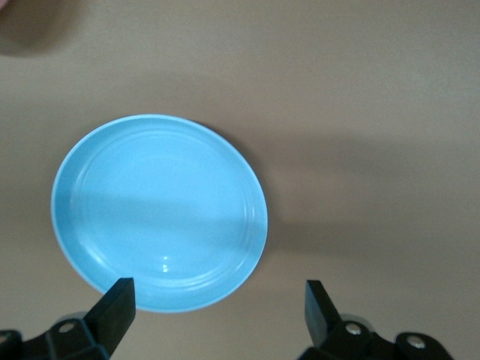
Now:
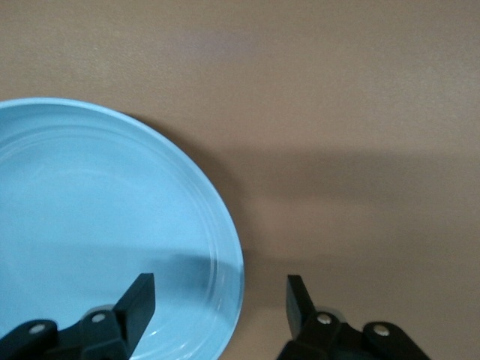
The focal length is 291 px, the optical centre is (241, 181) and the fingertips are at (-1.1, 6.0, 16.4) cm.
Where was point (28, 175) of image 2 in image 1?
[130, 158]
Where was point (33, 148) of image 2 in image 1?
[136, 142]
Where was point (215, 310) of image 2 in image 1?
[246, 250]
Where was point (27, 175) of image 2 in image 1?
[130, 158]
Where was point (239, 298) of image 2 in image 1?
[263, 241]
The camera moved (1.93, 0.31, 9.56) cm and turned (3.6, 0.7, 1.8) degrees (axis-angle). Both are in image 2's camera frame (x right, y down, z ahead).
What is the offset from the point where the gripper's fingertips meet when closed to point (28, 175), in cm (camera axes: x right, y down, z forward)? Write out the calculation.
In image 1: (130, 158)
Lens distortion: small
Without the rotation = (130, 158) rotated by (-3.6, -0.7, -1.8) degrees = (126, 180)
Parallax in x = 126 − 28 = 98 px
Pixels from centre = 126 − 241 = -115 px
Depth = (focal length × move right − pixels from centre × move ahead) ÷ parallax = (291 × 1.93 − (-115) × 9.56) ÷ 98 = (561.63 − (-1099.4)) ÷ 98 = 1661.03 ÷ 98 = 16.9 cm
Right of the camera ≈ -12.6 cm
Down from the camera ≈ -0.4 cm
From the fingertips = (right, down, depth) − fingertips = (-12.6, -0.4, 16.9) − (-1.1, 6.0, 16.4) = (-11.5, -6.4, 0.5) cm
Would the fingertips close on that exact spot? no
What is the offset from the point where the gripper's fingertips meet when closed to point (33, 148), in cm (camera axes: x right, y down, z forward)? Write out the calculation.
In image 1: (136, 142)
Lens distortion: small
Without the rotation = (136, 142) rotated by (-3.6, -0.7, -1.8) degrees = (132, 164)
Parallax in x = 132 − 33 = 99 px
Pixels from centre = 132 − 241 = -109 px
Depth = (focal length × move right − pixels from centre × move ahead) ÷ parallax = (291 × 1.93 − (-109) × 9.56) ÷ 99 = (561.63 − (-1042.04)) ÷ 99 = 1603.67 ÷ 99 = 16.2 cm
Right of the camera ≈ -11.8 cm
Down from the camera ≈ -1.9 cm
From the fingertips = (right, down, depth) − fingertips = (-11.8, -1.9, 16.2) − (-1.1, 6.0, 16.4) = (-10.7, -7.9, -0.2) cm
Would the fingertips close on that exact spot? no
